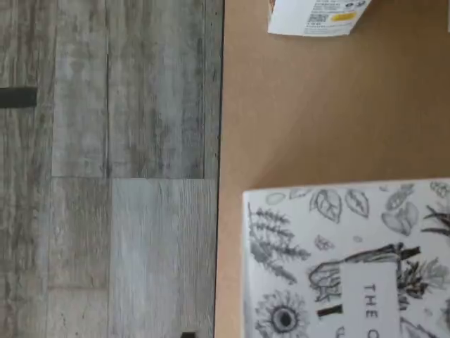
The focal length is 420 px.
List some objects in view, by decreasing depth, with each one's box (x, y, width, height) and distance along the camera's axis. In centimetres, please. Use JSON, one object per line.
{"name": "white carton with barcode", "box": [268, 0, 103, 37], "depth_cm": 27.2}
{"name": "white box with plant drawings", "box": [243, 179, 207, 159], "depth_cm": 11.6}

